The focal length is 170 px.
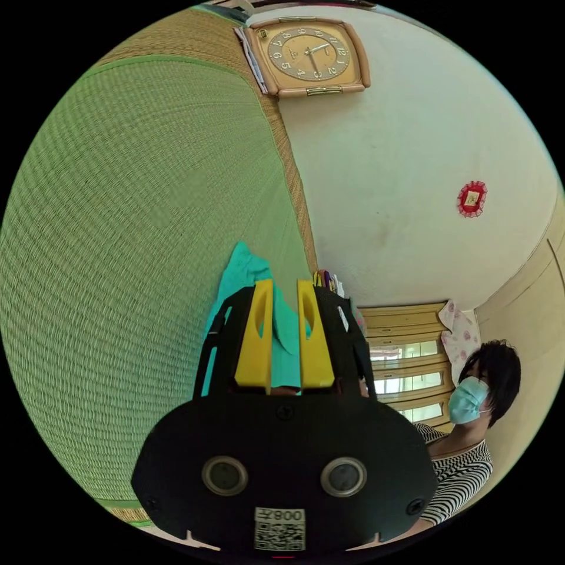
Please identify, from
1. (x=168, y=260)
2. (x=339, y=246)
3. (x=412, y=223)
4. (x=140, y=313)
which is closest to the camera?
(x=140, y=313)

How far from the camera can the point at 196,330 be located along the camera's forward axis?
0.171m

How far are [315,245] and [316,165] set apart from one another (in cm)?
58.2

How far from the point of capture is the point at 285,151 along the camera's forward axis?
528 millimetres

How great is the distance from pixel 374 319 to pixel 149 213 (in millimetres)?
2178

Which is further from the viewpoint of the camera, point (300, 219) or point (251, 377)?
point (300, 219)

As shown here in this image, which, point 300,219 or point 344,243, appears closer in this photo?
point 300,219

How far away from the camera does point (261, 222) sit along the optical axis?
349mm

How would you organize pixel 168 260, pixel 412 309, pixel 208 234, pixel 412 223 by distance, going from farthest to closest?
pixel 412 309 > pixel 412 223 > pixel 208 234 > pixel 168 260

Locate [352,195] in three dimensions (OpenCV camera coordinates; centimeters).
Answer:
(37.7, -49.9, 78.1)

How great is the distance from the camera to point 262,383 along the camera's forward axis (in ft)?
0.201

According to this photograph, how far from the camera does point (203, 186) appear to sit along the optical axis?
0.176 meters

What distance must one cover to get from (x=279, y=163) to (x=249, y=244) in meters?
0.368

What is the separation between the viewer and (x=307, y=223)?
0.898m

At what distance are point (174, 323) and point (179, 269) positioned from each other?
0.182 ft

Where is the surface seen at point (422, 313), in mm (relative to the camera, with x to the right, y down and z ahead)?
(1783, 348, 1647)

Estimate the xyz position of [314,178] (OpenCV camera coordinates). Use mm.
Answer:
(161, -559, 741)

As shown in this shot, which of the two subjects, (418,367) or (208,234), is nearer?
(208,234)

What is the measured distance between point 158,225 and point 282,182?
484 mm

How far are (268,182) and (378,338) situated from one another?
197.3 cm

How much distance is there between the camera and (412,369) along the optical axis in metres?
1.418

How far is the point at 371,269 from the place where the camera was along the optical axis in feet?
4.310

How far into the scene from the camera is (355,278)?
4.777 ft
